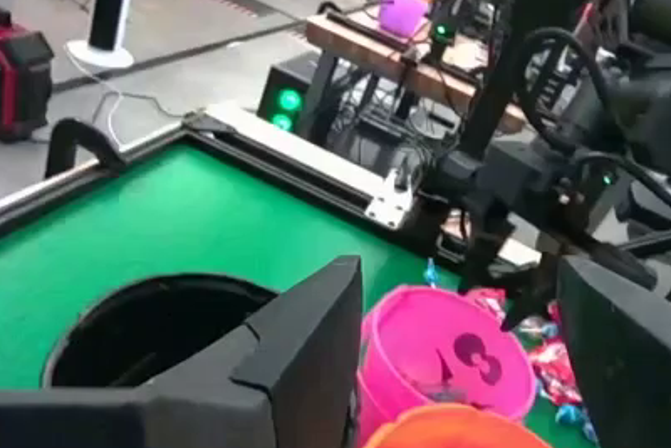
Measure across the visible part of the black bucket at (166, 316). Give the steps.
Physical span ≈ 13.8 cm
Edge pixels: (41, 383), (239, 279)
Apparent span = √((239 - 41)² + (383 - 279)²) = 224 px
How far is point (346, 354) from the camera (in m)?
0.090
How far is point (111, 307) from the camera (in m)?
0.340
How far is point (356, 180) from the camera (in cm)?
88.8
